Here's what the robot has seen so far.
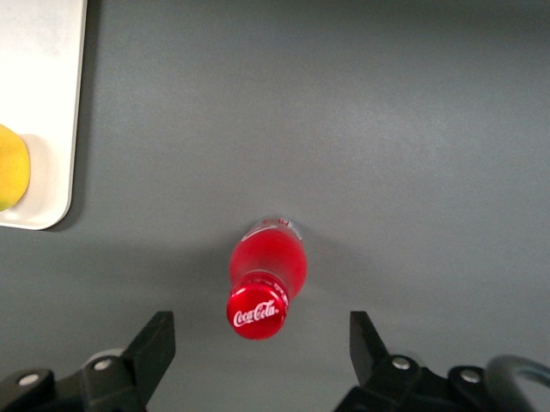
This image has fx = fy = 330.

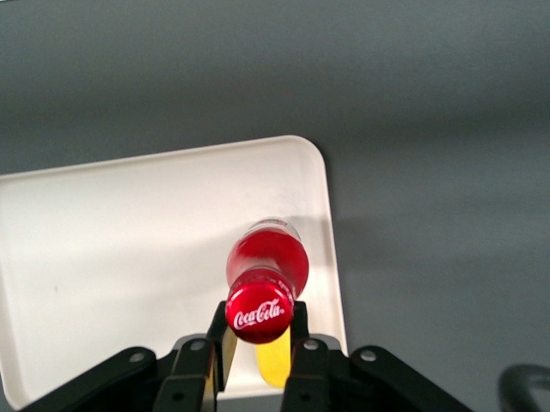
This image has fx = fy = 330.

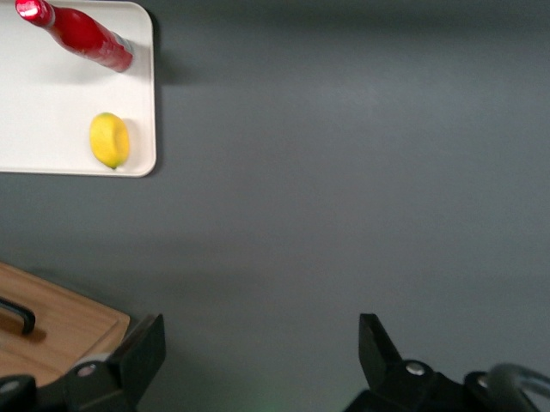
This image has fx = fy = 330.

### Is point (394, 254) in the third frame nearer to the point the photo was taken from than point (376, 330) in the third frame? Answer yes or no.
No

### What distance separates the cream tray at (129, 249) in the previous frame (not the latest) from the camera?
0.351 metres

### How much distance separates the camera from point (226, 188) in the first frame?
0.323 metres

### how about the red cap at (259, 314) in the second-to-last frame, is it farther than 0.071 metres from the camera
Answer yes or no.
Yes

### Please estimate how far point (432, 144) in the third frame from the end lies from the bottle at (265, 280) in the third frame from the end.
0.246 metres

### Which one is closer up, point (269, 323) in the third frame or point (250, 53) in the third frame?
Point (250, 53) in the third frame

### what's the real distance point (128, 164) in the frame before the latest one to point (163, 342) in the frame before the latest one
0.194 metres

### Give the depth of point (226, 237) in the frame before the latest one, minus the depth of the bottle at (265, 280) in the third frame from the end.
0.198 metres

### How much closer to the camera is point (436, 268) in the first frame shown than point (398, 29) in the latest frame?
0.186 metres

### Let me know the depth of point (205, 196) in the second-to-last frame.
0.343 metres

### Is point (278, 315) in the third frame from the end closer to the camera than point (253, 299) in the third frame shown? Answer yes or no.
Yes

